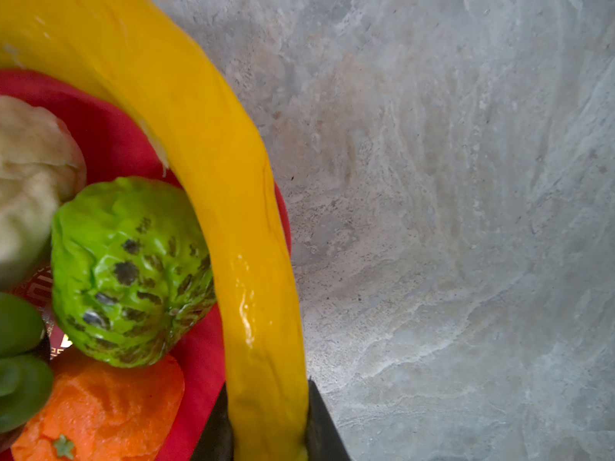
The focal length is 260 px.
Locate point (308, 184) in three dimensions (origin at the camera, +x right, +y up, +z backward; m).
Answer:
(-0.001, 0.026, -0.164)

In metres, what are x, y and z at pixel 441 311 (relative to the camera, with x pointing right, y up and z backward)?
(0.089, -0.053, -0.188)

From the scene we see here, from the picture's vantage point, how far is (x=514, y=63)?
19.7 cm

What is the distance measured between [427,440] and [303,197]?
0.182 meters

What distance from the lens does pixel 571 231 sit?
0.694 ft

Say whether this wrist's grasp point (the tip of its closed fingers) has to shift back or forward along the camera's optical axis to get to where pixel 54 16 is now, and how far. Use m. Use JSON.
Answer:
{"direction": "back", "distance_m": 0.019}

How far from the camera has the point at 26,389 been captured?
6.4cm

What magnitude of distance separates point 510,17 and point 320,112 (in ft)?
0.449

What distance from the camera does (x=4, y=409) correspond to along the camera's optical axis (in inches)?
2.36

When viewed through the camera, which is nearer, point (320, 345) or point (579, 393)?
point (320, 345)

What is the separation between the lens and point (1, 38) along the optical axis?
0.085m

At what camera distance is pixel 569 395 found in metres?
0.216

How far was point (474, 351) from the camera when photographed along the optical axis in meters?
0.195

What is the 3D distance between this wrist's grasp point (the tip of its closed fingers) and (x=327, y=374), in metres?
0.090

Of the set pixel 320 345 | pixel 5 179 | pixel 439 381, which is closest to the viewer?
pixel 5 179

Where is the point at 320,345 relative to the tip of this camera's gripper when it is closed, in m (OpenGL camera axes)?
(0.022, -0.014, -0.077)

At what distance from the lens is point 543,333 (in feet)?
0.685

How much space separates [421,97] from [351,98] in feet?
0.151

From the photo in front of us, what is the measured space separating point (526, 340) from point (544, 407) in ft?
0.172

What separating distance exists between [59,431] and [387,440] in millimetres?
190

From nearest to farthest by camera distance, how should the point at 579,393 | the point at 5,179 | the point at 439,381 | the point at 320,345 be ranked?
1. the point at 5,179
2. the point at 320,345
3. the point at 439,381
4. the point at 579,393

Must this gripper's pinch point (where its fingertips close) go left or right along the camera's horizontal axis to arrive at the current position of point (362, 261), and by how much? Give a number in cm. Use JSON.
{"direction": "right", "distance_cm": 4.8}

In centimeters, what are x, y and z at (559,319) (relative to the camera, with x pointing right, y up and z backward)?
(17.9, -6.1, -21.1)

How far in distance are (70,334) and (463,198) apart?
22.3cm

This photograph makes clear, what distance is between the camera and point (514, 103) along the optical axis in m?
0.198

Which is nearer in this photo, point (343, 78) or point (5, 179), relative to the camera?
point (5, 179)

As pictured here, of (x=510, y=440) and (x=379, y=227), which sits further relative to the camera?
(x=510, y=440)
